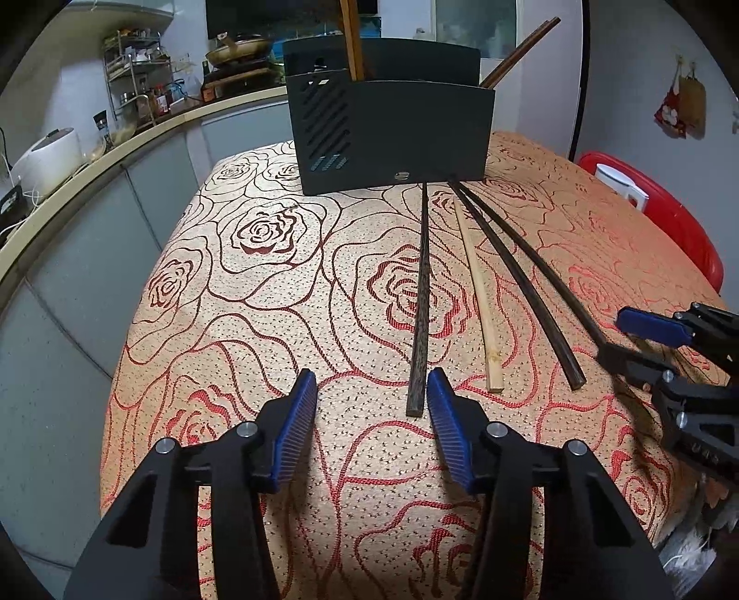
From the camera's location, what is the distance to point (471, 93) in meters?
0.211

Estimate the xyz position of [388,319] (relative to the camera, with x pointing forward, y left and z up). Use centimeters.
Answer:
(15.5, -1.0, -0.7)

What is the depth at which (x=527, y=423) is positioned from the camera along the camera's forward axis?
0.109 metres

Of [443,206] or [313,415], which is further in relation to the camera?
[443,206]

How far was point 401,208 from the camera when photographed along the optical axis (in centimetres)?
24.2

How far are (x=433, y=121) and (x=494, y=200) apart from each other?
101 mm

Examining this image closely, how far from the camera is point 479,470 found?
0.064 m

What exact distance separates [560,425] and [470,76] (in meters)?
0.340

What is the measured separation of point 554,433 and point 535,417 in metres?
0.014

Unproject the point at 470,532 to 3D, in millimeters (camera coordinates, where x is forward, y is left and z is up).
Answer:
(79, -40, -88)

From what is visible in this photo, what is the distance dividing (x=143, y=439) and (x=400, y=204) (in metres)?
0.263

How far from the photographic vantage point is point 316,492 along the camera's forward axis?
0.311 feet

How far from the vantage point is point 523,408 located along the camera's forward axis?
11.4 centimetres

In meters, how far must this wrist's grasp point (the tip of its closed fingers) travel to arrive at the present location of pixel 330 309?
0.050

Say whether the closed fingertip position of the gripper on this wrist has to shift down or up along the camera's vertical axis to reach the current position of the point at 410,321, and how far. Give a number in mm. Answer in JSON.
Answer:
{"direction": "up", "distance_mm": 27}

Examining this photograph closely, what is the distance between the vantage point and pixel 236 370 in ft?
0.443

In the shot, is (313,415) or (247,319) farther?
(247,319)

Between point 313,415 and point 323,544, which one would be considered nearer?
point 323,544

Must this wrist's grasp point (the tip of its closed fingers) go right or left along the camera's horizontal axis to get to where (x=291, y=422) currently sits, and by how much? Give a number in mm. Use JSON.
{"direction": "left", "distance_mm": 25}

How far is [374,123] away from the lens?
0.226 metres

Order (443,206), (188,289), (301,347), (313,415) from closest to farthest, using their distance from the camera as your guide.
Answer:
(313,415), (301,347), (188,289), (443,206)

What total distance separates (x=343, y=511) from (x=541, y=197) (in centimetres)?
34.5

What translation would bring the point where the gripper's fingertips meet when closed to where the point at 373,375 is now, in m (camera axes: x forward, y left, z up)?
(0.002, -0.003, 0.002)

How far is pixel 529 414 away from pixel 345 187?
256 millimetres

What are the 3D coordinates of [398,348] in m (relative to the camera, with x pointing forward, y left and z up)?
(0.142, -0.015, -0.021)

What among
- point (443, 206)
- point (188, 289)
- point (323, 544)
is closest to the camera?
point (323, 544)

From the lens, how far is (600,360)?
4.96 inches
